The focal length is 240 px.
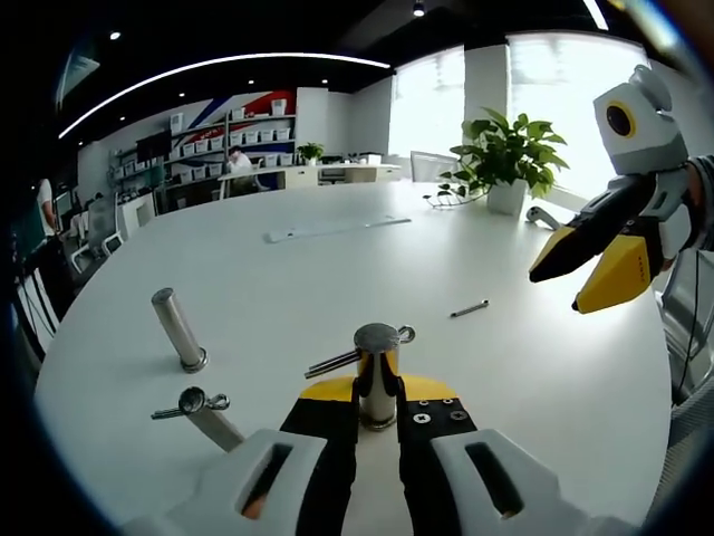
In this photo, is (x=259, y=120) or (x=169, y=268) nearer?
(x=169, y=268)

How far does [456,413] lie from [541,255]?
0.383 feet

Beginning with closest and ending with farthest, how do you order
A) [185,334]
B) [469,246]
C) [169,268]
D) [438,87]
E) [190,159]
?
[185,334] → [169,268] → [469,246] → [438,87] → [190,159]

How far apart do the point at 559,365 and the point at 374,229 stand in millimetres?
366

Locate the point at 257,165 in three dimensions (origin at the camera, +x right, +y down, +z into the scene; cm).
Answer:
(-203.2, -188.9, 351.5)

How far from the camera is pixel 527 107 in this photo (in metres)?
1.635

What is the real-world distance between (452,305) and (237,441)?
0.218 m

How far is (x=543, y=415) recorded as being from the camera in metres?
0.110

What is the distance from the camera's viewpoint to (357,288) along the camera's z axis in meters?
0.253

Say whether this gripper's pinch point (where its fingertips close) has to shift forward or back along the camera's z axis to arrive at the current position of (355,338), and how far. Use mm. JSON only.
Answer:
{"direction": "back", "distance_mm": 19}

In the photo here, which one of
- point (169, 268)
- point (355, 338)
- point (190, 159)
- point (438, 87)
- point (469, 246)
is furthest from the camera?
point (190, 159)

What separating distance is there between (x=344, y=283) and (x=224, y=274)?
0.528 ft

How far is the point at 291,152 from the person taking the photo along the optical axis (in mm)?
4438

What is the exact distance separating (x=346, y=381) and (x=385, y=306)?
136 millimetres

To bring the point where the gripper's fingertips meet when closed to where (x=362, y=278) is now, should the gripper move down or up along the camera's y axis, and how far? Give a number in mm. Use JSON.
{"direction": "up", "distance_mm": 52}

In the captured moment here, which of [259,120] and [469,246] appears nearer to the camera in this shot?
[469,246]

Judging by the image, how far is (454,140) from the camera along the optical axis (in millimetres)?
2735

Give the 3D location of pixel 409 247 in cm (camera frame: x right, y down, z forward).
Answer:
(5.9, -4.0, 36.3)

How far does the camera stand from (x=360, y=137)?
4726mm

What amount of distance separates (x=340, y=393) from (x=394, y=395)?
0.034 meters

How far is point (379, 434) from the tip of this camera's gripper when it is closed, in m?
0.035

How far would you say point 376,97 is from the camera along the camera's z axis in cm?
393.0

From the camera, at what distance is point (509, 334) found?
0.625 feet

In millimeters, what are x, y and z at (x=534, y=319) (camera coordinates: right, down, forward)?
(176, 51, 208)

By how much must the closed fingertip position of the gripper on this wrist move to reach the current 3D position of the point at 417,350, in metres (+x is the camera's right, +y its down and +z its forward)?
(0.032, 0.002, 0.061)

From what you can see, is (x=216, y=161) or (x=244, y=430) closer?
(x=244, y=430)

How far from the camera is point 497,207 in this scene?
68.7cm
